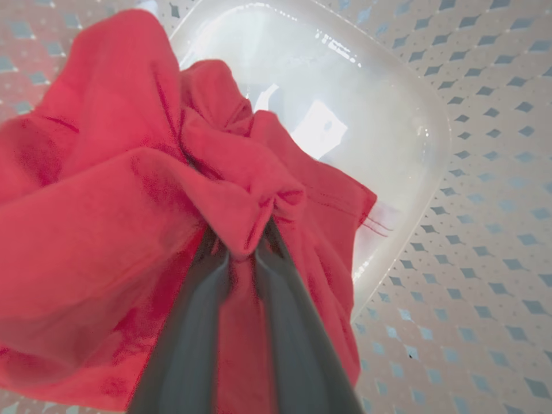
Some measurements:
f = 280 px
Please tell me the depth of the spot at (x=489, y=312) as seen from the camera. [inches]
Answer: 4.6 inches
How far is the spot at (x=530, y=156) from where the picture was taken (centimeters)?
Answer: 12.3 centimeters
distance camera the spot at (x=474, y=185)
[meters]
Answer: 0.144 meters
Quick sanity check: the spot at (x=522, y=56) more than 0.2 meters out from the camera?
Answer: No
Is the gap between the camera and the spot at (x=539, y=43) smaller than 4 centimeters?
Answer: No
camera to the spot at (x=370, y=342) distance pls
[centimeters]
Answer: 16.2 centimeters
